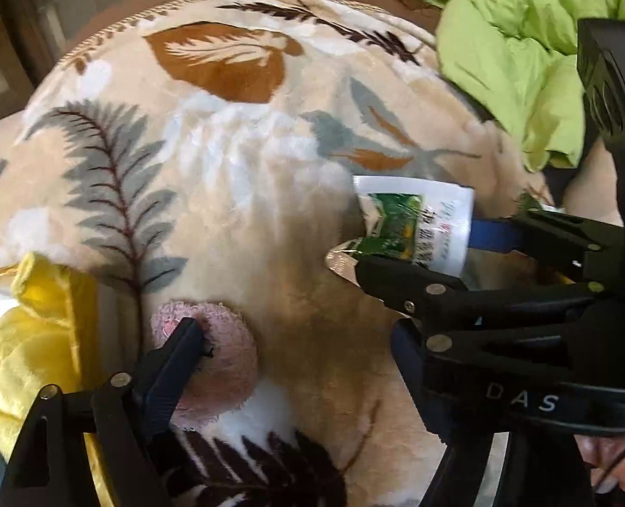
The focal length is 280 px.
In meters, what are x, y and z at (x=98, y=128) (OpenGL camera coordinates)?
(-0.144, 0.084, -0.137)

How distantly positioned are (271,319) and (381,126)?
148 millimetres

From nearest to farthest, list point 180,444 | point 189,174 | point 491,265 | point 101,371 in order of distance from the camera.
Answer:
point 101,371 < point 180,444 < point 189,174 < point 491,265

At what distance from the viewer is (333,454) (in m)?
0.112

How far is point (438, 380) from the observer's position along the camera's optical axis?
6.4cm

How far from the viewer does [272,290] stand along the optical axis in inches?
5.07

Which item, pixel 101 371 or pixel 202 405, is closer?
pixel 101 371

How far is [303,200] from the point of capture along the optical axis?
144 millimetres

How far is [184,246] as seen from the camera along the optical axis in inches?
5.08

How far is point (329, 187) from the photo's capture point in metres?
0.151

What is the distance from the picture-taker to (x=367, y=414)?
122 millimetres

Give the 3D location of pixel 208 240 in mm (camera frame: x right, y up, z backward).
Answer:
(-50, 6, -131)

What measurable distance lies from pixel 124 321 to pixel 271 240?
84 millimetres

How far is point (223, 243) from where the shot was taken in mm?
132

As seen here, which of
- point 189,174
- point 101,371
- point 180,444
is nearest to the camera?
point 101,371

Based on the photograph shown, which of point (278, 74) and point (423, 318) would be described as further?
point (278, 74)

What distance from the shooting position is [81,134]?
0.134 meters

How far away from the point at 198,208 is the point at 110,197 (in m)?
0.056

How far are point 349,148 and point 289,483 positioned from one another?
0.621 ft

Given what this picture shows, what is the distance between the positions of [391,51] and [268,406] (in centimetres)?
31.3

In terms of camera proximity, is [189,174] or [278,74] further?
[278,74]

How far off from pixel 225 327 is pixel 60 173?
5.92 inches

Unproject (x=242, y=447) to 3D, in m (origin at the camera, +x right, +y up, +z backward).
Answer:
(-0.031, -0.090, -0.106)
